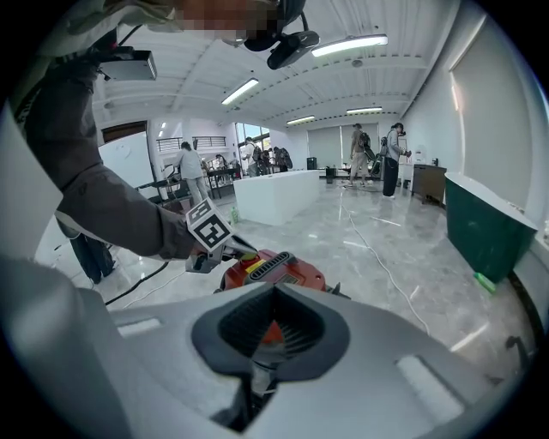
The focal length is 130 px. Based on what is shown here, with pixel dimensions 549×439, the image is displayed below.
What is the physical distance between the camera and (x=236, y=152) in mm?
6085

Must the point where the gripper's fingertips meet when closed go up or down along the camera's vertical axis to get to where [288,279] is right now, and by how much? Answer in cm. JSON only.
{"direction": "down", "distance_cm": 8.4}

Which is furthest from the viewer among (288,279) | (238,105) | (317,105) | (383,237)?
(317,105)

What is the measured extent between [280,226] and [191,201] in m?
3.040

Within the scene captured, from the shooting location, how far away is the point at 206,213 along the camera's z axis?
21.9cm

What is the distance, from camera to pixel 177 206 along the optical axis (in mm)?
2925

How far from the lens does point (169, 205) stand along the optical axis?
9.121 feet

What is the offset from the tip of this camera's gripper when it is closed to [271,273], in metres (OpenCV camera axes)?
(-0.004, 0.068, 0.166)

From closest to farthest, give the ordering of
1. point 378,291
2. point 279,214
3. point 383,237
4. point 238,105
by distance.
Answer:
point 378,291 < point 383,237 < point 279,214 < point 238,105

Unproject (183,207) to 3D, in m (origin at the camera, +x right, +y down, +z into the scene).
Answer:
(-2.493, -0.306, 3.004)

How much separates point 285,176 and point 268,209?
44.1 centimetres

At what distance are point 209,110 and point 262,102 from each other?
5.417 feet

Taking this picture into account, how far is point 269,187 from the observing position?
1384 mm

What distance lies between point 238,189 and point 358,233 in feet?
5.108

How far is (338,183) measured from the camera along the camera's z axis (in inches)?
169.59

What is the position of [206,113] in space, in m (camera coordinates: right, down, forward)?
(-2.165, -3.246, 3.035)

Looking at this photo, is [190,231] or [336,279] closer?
[190,231]

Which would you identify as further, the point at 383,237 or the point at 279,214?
the point at 279,214

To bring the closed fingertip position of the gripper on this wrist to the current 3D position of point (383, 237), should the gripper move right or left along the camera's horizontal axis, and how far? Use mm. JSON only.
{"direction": "right", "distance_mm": 1042}

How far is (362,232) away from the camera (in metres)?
1.163

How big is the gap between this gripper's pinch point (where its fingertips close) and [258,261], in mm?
254

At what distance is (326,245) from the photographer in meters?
1.058

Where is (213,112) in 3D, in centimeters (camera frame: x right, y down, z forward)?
(-200.8, -336.4, 316.8)

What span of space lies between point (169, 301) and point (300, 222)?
58.38 inches

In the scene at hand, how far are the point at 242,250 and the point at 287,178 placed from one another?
1362 millimetres

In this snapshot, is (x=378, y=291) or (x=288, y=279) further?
(x=378, y=291)

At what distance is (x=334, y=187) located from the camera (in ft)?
11.720
